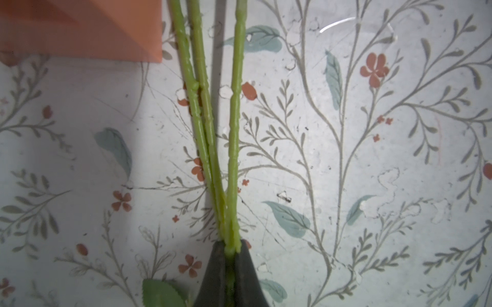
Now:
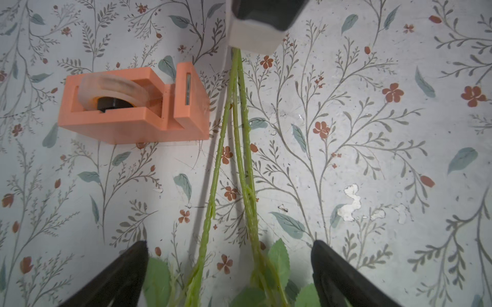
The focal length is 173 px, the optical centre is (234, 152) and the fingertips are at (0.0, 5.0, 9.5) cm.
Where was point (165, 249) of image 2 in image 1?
[93, 247]
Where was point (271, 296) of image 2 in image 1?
out of view
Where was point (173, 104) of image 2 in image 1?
out of view
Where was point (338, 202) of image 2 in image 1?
[365, 192]
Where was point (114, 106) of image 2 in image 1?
out of view
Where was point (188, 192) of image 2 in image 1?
[125, 163]
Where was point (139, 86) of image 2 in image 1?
out of view
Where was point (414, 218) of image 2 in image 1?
[452, 217]
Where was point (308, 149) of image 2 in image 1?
[343, 105]
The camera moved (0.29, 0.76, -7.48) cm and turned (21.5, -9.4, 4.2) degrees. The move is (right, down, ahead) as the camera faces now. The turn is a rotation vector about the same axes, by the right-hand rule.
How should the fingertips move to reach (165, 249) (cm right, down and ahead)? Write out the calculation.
Match in image 1: (93, 247)
Lens distortion: small
Without the rotation = (93, 247) rotated by (-21.5, 9.4, -4.2) degrees = (108, 350)
Shift in y = 350 − 249 = 101 px
Pixels from centre = 350 − 152 = 198 px
Depth = (focal length × move down − pixels from centre × move ahead) / shift = (173 × 0.76 − 198 × (-7.48)) / 101 = (131.48 − (-1481.04)) / 101 = 1612.52 / 101 = 16.0 cm
Right of the camera ≈ -6.3 cm
Down from the camera ≈ 8.5 cm
Offset = (right, down, depth) − fingertips = (-6.3, 8.5, 16.0) − (0.0, 5.0, 9.5) = (-6.3, 3.5, 6.5) cm
Would closing now pinch that exact spot? no
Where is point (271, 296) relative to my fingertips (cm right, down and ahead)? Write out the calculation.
Match in image 1: out of view, so can't triangulate
Estimated depth ≈ 12.5 cm
Right of the camera ≈ 2.7 cm
Down from the camera ≈ 9.9 cm
Offset = (right, down, depth) − fingertips = (2.7, 9.9, 12.5) − (0.0, 5.0, 9.5) = (2.7, 4.9, 3.0) cm
Would closing now pinch that exact spot? no
